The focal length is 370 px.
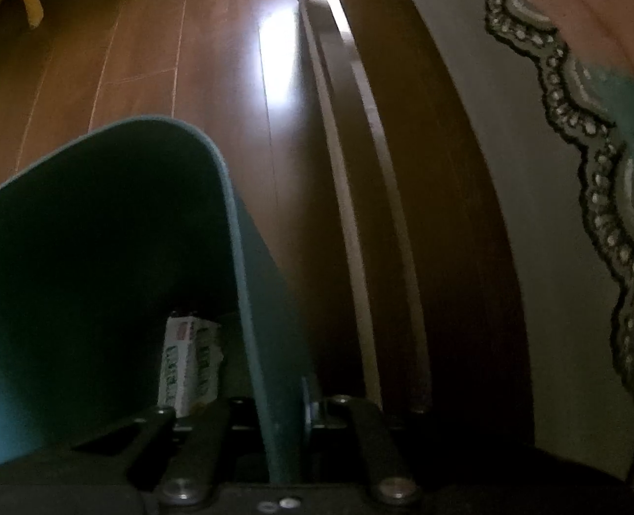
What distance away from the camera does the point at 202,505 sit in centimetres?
4.8

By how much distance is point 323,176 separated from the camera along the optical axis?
0.419 meters

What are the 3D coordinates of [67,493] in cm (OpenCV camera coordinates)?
(-4.4, 4.1, 4.3)

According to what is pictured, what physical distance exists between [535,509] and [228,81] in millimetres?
518

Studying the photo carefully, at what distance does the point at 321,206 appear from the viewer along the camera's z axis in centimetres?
40.9

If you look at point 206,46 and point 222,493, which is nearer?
point 222,493

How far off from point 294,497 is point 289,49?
54.5cm

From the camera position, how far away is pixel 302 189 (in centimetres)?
41.3

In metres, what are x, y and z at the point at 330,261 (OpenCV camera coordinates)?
(0.014, 0.005, 0.392)

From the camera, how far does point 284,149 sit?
42.5 centimetres

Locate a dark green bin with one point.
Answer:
(79, 267)

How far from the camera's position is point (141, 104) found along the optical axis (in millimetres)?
425

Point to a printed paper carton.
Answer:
[189, 365]

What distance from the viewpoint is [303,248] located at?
393 mm

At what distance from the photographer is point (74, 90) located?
42.4 cm

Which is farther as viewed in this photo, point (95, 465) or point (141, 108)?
point (141, 108)

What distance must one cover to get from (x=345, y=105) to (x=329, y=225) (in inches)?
5.83

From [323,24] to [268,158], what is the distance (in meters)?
0.228

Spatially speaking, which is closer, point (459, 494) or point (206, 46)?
point (459, 494)
